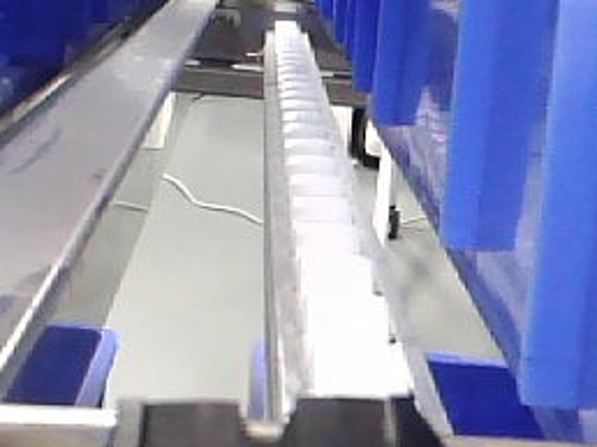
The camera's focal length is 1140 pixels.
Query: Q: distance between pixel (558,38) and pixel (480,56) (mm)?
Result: 79 mm
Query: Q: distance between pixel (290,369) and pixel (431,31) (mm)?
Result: 190 mm
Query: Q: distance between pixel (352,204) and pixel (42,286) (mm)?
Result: 136 mm
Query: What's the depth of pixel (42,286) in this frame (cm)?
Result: 29.3 cm
